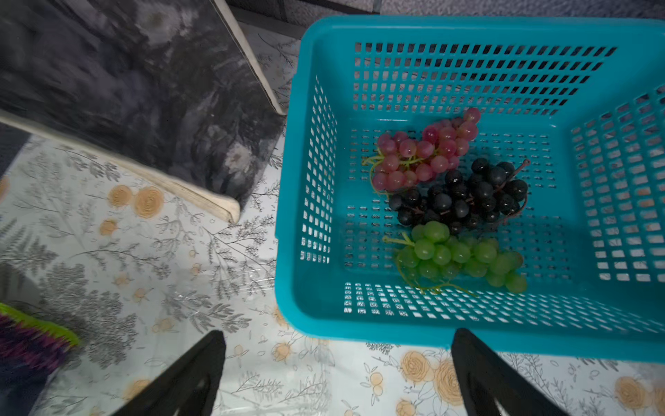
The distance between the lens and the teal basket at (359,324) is 6.4 in.
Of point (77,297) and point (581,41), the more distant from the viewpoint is point (77,297).
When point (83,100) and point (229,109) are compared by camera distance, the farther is point (229,109).
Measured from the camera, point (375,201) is 11.4 in away.
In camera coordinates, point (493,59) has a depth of 9.1 in.
